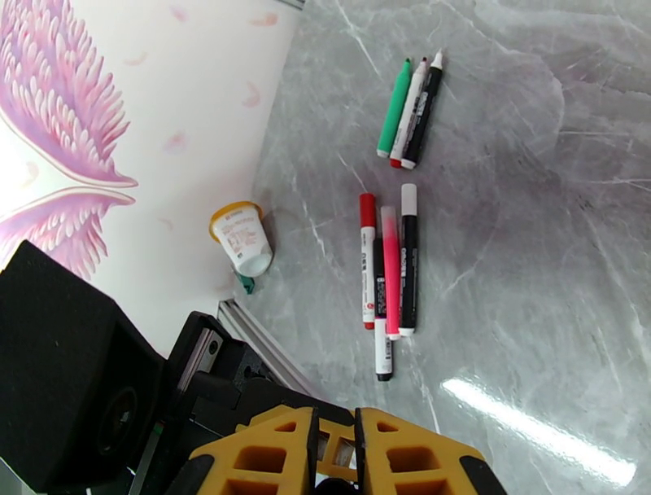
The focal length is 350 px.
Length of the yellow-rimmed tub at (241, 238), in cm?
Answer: 12.6 cm.
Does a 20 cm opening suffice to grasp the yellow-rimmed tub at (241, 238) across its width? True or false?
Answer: True.
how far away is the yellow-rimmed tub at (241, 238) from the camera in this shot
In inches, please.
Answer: 21.1 in.
